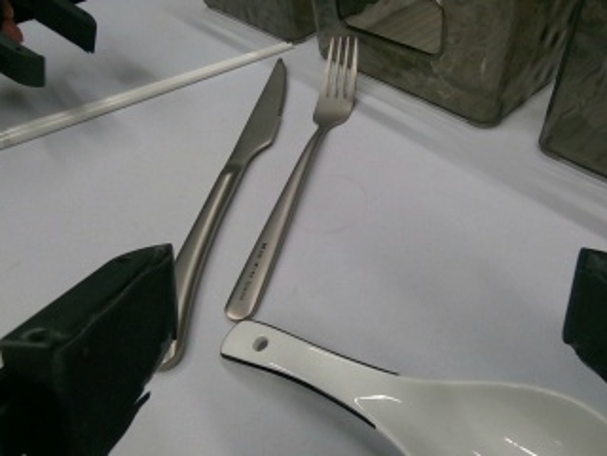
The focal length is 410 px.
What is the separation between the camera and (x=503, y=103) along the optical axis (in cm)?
21.3

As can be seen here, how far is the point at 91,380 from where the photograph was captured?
2.39 inches

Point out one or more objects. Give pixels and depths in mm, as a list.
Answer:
- white ceramic soup spoon (420, 403): 124 mm

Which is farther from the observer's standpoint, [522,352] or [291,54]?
[291,54]

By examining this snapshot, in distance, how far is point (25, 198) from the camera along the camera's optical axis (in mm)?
255

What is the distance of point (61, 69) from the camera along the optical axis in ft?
1.23

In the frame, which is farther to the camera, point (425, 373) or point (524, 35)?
point (524, 35)

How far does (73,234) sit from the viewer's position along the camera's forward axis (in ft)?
0.74

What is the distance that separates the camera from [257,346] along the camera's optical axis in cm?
14.9

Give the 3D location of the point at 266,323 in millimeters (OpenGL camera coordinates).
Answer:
(-14, -36, -156)

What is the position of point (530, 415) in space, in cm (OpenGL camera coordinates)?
(6.4, -5.3, -11.3)

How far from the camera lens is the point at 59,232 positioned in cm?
22.8

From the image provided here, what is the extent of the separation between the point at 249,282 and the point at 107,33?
0.36 m

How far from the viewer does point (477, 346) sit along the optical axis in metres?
0.14

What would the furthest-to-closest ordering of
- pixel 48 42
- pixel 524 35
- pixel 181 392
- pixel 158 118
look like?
pixel 48 42, pixel 158 118, pixel 524 35, pixel 181 392

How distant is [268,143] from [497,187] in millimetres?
127

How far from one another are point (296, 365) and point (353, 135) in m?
0.14

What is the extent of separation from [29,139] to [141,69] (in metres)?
0.10
